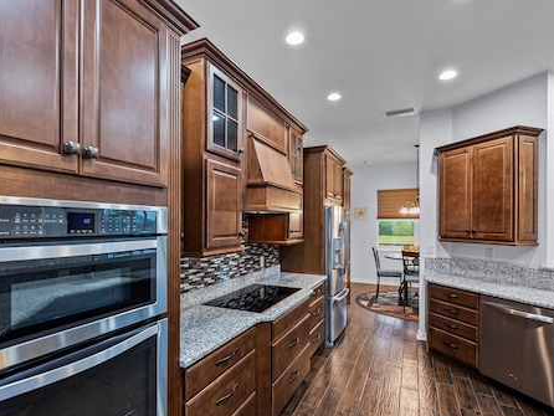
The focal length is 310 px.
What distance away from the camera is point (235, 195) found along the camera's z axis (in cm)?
227

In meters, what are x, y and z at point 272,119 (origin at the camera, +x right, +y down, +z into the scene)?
(-0.06, -0.81, 2.98)

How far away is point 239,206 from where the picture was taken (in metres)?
2.31

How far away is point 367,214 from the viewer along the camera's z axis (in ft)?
26.2

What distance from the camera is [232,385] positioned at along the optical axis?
5.75 feet

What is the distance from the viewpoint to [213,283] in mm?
2662

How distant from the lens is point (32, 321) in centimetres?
83

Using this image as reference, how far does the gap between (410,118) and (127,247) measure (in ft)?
14.4

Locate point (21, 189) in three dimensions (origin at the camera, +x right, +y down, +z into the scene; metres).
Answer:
(-0.73, -0.05, 0.84)

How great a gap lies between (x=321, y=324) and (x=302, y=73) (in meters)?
2.67

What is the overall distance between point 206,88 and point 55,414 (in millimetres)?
1821

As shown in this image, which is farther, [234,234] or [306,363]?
[306,363]

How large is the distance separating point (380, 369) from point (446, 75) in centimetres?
303

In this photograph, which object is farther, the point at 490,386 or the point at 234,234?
the point at 490,386

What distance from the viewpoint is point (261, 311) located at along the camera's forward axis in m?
2.24

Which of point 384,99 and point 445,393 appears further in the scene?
point 384,99

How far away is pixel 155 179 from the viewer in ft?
4.24

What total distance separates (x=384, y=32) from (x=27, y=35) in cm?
237

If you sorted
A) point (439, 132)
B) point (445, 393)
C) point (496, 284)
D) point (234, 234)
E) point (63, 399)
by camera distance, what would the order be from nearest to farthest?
point (63, 399)
point (234, 234)
point (445, 393)
point (496, 284)
point (439, 132)

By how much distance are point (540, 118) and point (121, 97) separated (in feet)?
12.5

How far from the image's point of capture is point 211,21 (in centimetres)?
226

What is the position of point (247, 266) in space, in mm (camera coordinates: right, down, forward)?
(-327, 641, 3274)

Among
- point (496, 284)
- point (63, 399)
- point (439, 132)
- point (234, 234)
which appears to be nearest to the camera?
point (63, 399)
